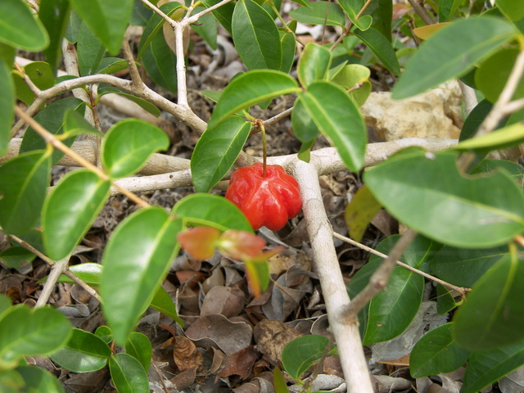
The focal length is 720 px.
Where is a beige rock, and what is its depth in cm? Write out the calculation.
Location: (416, 114)
Edges: (364, 117), (460, 111)
Size in the image = √((460 - 364)² + (117 - 111)²) = 96 px
Real size ≈ 5.0 cm
Distance = focal length × real size / size in the image = 720 × 5.0 / 96 = 37.5 cm
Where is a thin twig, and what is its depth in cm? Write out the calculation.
Location: (402, 264)
Edges: (333, 233), (467, 291)
Size in the image = √((467 - 333)² + (291 - 233)²) = 146 px
Real size ≈ 5.3 cm
Distance = focal length × real size / size in the image = 720 × 5.3 / 146 = 26.1 cm
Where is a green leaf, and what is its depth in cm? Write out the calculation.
Location: (136, 266)
Edges: (115, 338), (159, 207)
Size in the image = √((159 - 115)² + (338 - 207)²) = 138 px
Real size ≈ 3.7 cm
Distance = focal length × real size / size in the image = 720 × 3.7 / 138 = 19.3 cm
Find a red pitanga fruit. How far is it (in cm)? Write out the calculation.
Location: (265, 196)
Edges: (231, 178), (298, 213)
Size in the image = √((298 - 231)² + (213 - 178)²) = 76 px
Real size ≈ 2.9 cm
Distance = focal length × real size / size in the image = 720 × 2.9 / 76 = 27.5 cm
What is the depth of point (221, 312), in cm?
32.8
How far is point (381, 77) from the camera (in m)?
0.419
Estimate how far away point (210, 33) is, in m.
0.350
